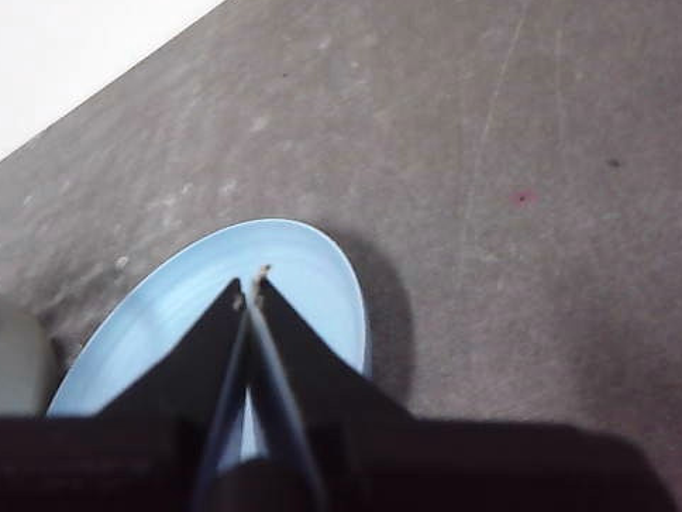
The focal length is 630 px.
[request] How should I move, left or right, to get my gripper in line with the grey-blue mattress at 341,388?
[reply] not found
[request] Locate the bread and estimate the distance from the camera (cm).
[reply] bread not visible
